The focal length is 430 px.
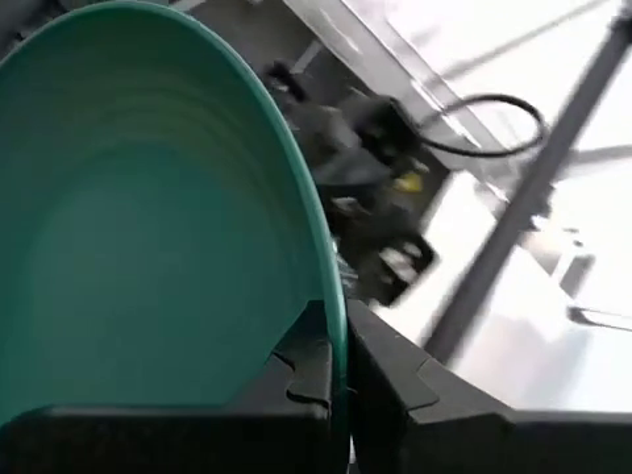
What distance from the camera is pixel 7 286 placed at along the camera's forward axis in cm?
18.1

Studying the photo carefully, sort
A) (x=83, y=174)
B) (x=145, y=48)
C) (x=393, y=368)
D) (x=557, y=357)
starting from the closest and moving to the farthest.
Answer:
(x=393, y=368) → (x=145, y=48) → (x=83, y=174) → (x=557, y=357)

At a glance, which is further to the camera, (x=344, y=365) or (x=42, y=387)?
(x=42, y=387)

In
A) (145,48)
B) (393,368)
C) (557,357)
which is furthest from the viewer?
(557,357)

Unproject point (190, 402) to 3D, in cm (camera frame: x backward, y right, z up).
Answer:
(-14.0, -4.2, -5.5)

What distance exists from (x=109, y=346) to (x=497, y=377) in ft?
8.647

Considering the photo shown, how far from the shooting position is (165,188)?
0.155 meters

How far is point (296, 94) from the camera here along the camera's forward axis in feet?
0.903

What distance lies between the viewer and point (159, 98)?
15.1cm

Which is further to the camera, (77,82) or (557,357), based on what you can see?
(557,357)

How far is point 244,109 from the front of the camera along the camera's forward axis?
0.414 ft

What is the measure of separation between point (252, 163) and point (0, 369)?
0.485 ft

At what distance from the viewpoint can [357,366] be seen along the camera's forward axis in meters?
0.081

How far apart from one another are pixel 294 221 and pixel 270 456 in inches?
3.45

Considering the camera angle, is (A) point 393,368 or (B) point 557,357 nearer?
(A) point 393,368

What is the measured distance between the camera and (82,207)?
0.171 metres

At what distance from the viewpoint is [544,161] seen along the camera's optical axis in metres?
0.561

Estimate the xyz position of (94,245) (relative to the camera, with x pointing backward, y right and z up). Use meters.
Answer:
(-0.167, -0.090, -0.004)

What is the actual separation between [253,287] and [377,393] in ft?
0.227

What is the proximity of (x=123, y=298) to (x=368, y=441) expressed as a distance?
0.118 metres

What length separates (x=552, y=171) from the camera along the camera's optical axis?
55.8 cm

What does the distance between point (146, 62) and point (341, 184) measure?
12.0 cm

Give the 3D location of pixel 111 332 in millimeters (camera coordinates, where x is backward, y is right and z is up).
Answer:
(-158, -79, -37)
